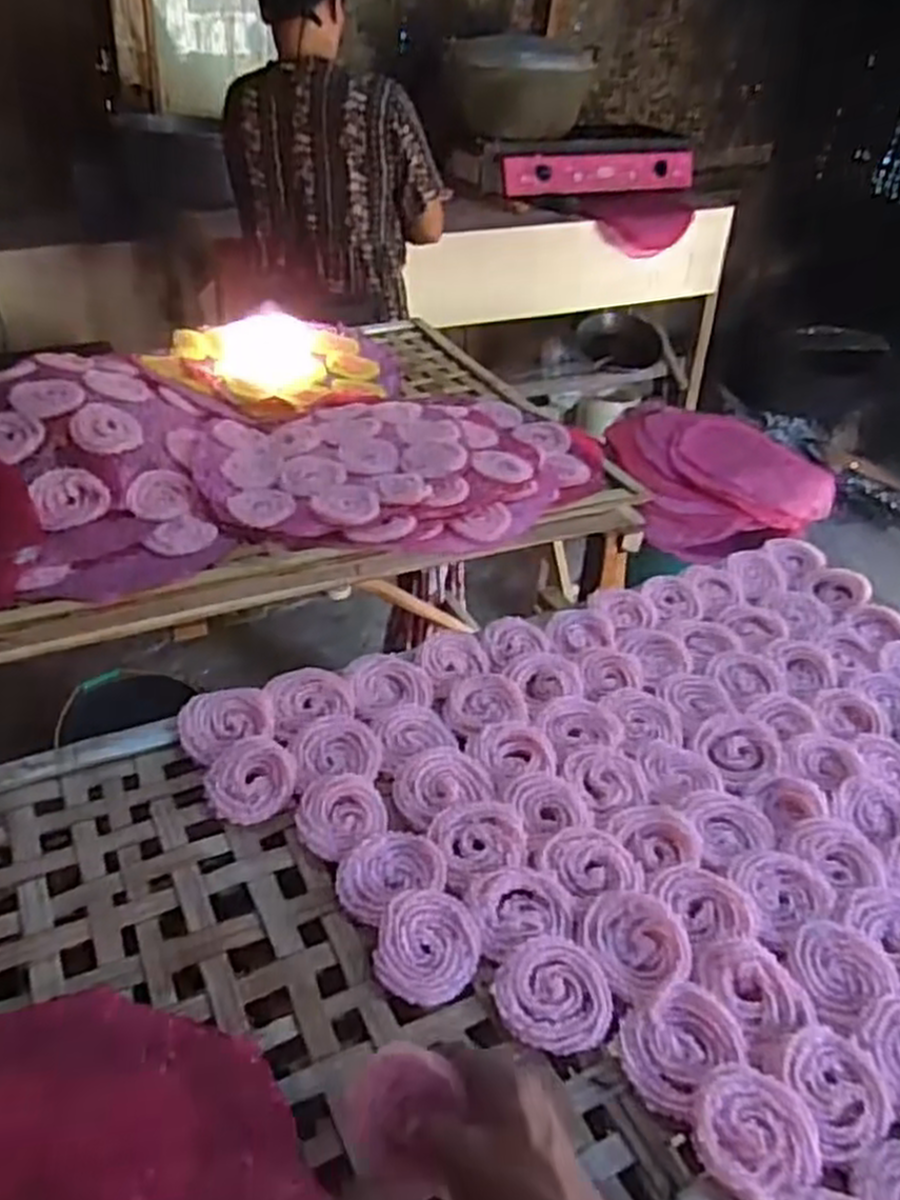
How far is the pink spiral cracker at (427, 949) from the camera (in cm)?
57.6
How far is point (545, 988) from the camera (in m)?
0.55
